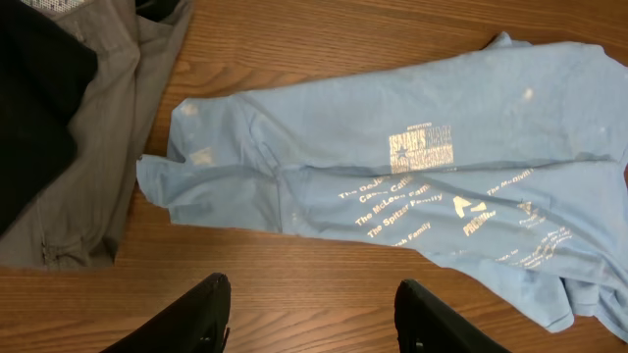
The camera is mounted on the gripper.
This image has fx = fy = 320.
Operator: Which way should I slide the crop box to centre the blue cloth at <449, 158>, right or left?
Robot: right
Operator: Scanning sideways across the image, starting from which edge, right or left, would the black garment at <49, 65> turn up later?
Robot: right
Operator: Which way should the gripper drift, right or left, to bump into the grey garment at <64, 235>?
Robot: left
